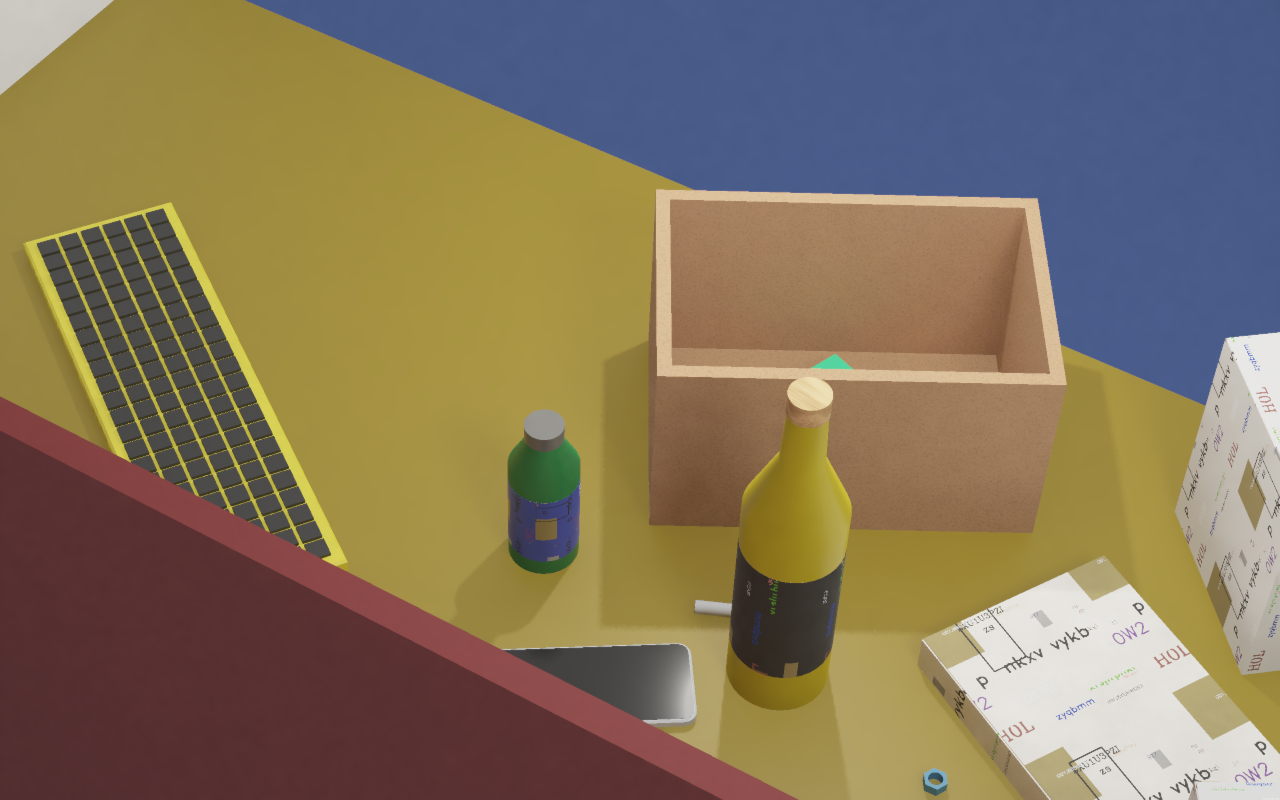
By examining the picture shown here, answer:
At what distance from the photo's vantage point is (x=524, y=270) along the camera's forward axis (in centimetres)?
213.6

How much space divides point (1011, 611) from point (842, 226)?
1.100 ft

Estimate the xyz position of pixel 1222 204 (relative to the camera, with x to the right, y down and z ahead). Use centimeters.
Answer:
(76.4, -25.6, 328.2)

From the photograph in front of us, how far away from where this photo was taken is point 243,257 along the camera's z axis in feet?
7.006

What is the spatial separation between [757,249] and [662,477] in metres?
0.212

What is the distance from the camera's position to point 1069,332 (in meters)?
3.114

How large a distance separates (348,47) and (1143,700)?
0.984 metres

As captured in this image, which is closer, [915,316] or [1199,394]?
[915,316]

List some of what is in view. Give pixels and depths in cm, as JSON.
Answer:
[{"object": "keyboard", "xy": [174, 372], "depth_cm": 202.2}]

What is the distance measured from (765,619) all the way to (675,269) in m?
0.364

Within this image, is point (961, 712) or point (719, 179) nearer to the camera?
point (961, 712)

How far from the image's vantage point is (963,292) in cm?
202.8

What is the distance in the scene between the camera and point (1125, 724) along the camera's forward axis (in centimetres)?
179.7

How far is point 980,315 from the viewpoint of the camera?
2.047 m

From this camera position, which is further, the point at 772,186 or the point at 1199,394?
the point at 772,186

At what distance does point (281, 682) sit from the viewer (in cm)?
141.7

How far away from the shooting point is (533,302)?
211.0 cm

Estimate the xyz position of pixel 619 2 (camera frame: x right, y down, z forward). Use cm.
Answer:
(-2.9, -56.0, 352.6)
